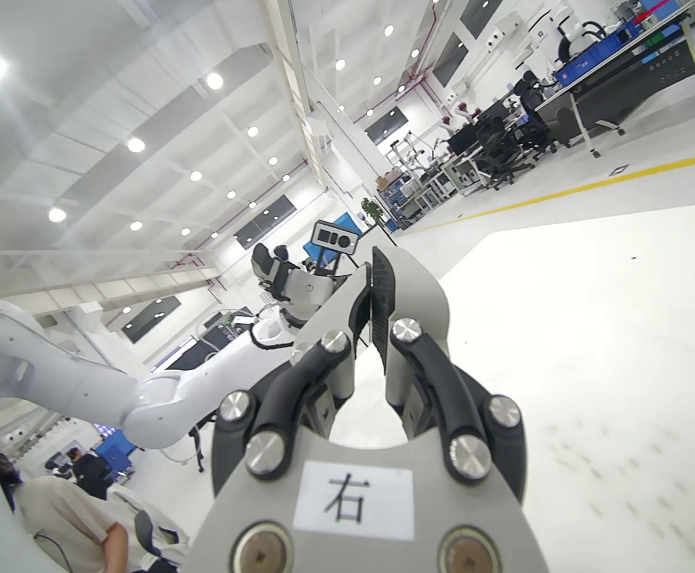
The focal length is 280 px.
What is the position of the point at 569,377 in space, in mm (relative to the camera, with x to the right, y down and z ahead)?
(211, 87, 254)

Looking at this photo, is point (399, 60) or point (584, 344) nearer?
point (584, 344)

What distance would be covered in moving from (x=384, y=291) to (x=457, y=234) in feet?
12.720

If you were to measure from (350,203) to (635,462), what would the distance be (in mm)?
6362

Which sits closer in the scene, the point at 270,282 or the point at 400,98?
the point at 270,282

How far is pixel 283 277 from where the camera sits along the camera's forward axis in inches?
12.84

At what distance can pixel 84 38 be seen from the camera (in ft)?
6.021

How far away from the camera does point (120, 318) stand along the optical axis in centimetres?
545.3

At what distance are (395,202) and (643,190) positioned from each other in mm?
4712

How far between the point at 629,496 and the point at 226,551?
24.4 centimetres

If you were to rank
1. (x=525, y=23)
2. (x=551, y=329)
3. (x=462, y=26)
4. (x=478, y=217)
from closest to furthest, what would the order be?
1. (x=551, y=329)
2. (x=478, y=217)
3. (x=525, y=23)
4. (x=462, y=26)

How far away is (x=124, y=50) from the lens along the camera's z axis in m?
2.126

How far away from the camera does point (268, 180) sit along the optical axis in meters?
6.040

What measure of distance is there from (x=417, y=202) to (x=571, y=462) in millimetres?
6289

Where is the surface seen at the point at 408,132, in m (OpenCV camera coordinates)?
(1.425, -3.528, 6.024)

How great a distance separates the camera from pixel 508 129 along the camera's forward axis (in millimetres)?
3790

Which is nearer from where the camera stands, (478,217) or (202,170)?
(478,217)

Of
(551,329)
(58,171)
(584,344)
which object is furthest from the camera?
(58,171)

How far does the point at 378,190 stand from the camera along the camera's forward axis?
5.634 metres

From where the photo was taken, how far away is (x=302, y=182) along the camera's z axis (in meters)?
6.144

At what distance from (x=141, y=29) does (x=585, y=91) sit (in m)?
3.990

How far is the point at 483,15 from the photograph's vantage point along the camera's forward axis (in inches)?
189.57

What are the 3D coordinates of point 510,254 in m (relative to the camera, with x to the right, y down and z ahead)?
(0.323, -0.062, 0.528)
